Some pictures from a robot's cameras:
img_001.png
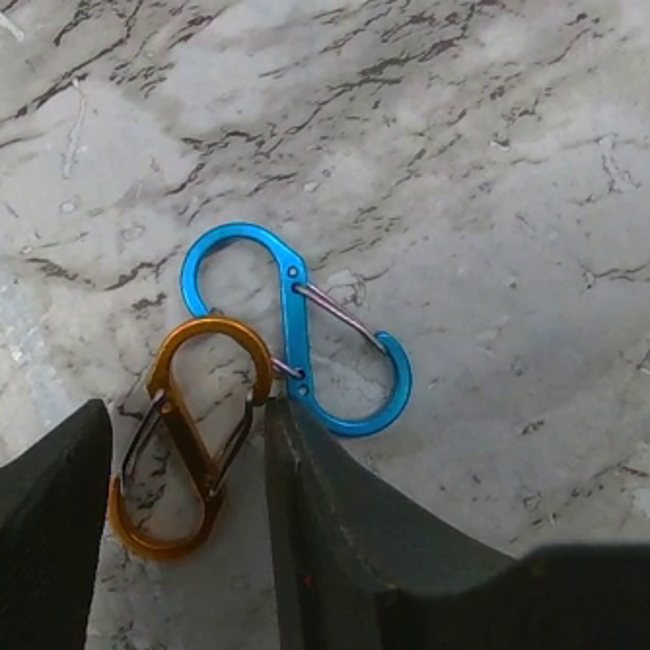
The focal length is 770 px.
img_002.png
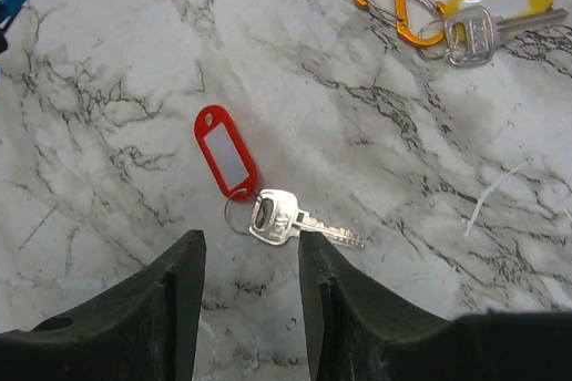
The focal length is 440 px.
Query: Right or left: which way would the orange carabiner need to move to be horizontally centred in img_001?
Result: right
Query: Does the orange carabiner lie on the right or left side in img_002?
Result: right
